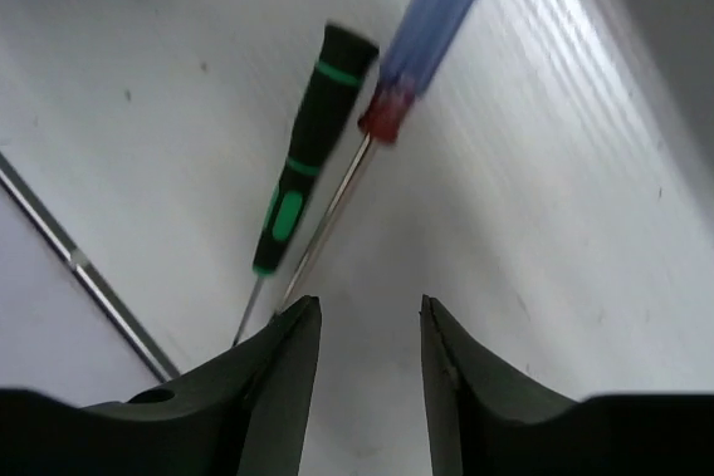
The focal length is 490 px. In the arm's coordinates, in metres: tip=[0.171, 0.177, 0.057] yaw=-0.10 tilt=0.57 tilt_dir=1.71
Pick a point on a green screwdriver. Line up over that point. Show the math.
Green screwdriver: at (346, 58)
Where the gripper would land: (393, 255)
Error right in the picture ≈ -0.014 m
Error up in the picture ≈ 0.073 m
Picture right, in the arm's axes = (cos(yaw), sin(yaw)) = (cos(-0.10), sin(-0.10)) = (0.995, -0.100)
Picture up, in the arm's axes = (-sin(yaw), cos(yaw)) = (0.100, 0.995)
Move = error right × picture right + error up × picture up = -0.014 × (0.995, -0.100) + 0.073 × (0.100, 0.995) = (-0.007, 0.074) m
Target = tip + move = (0.171, 0.177) + (-0.007, 0.074) = (0.164, 0.251) m
Length of the move = √((-0.007)² + 0.074²) = 0.074 m
Lined up already (within 0.02 m)? 0.074 ≥ 0.02, so no
